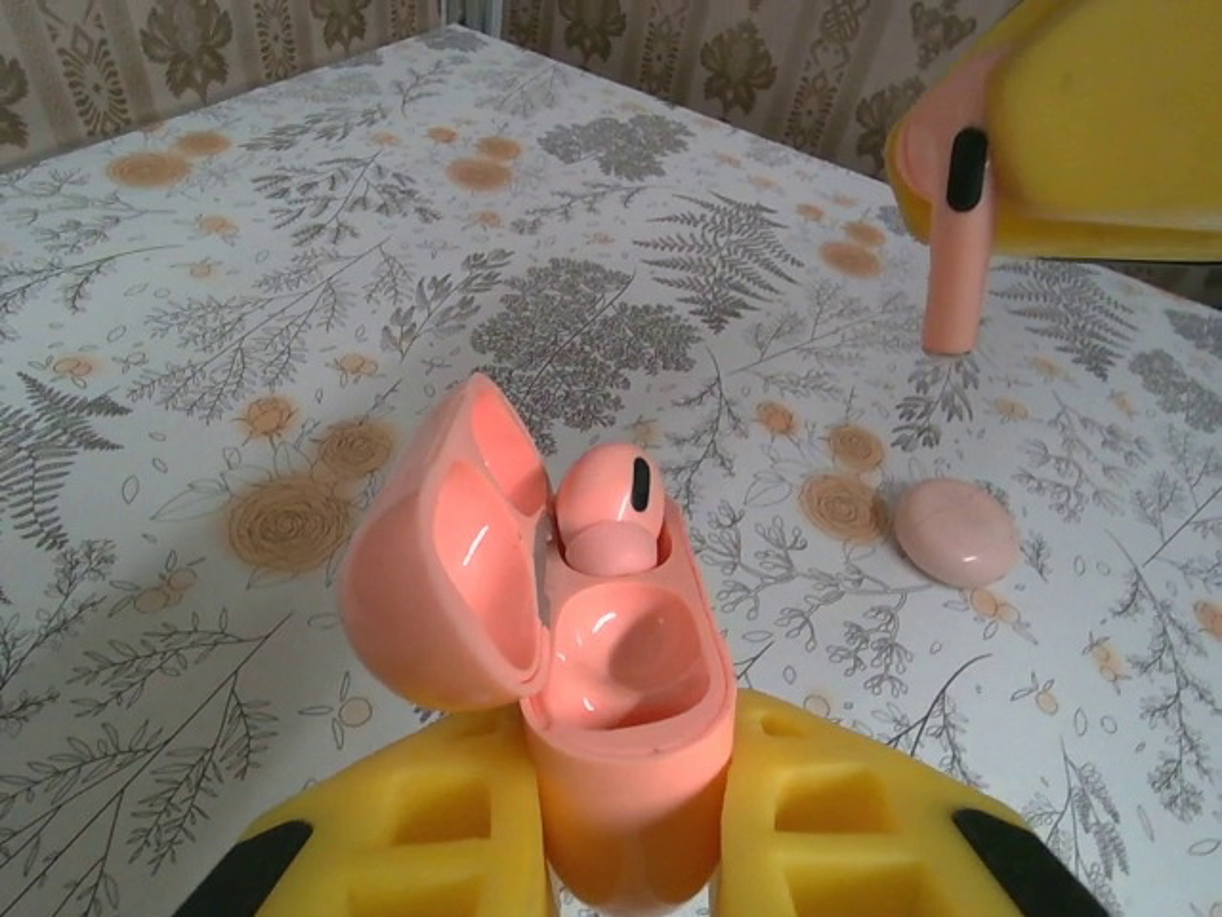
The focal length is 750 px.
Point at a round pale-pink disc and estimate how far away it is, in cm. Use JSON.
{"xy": [957, 533], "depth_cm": 29.2}
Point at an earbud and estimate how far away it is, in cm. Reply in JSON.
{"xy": [608, 501], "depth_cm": 9.5}
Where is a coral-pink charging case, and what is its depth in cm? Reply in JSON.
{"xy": [464, 606], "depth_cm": 6.1}
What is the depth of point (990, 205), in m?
0.075
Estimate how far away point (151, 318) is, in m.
0.325
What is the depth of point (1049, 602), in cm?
30.1
